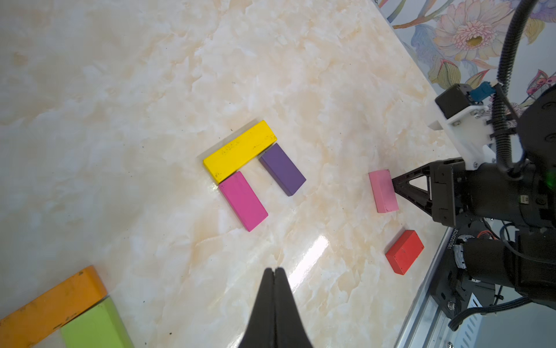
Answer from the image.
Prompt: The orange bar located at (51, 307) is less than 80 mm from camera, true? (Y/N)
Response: N.

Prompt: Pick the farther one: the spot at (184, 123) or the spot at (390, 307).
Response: The spot at (390, 307).

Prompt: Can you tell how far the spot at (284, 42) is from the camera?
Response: About 306 mm.

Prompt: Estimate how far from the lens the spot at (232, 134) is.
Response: About 245 mm.

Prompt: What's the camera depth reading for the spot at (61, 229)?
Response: About 173 mm.

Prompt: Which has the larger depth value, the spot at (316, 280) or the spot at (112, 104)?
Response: The spot at (316, 280).

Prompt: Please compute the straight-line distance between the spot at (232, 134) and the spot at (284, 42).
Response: About 172 mm.

